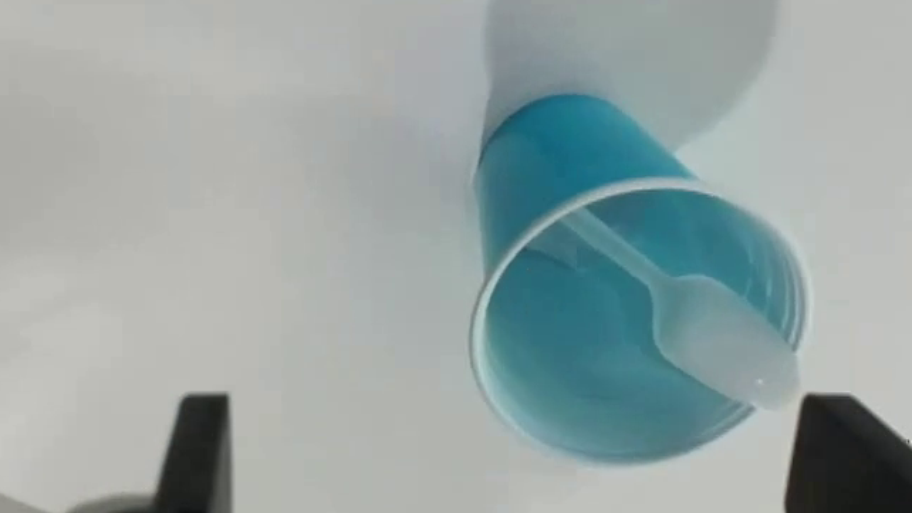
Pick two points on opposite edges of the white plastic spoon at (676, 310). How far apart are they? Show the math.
True span ≈ 2.5 cm
Edge pixels: (655, 338), (704, 275)
Span in pixels = √((704 − 655)² + (338 − 275)²) = 80 px
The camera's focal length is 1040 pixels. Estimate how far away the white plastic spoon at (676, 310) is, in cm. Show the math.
Distance from the camera = focal length × true span ÷ span in pixels = 1040 × 2.5 ÷ 80 = 32.5 cm
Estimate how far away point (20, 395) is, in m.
0.436
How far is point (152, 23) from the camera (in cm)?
36.6
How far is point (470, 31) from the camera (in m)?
0.370
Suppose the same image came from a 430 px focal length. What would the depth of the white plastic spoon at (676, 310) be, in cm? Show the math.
Distance from the camera = focal length × true span ÷ span in pixels = 430 × 2.5 ÷ 80 = 13.4 cm
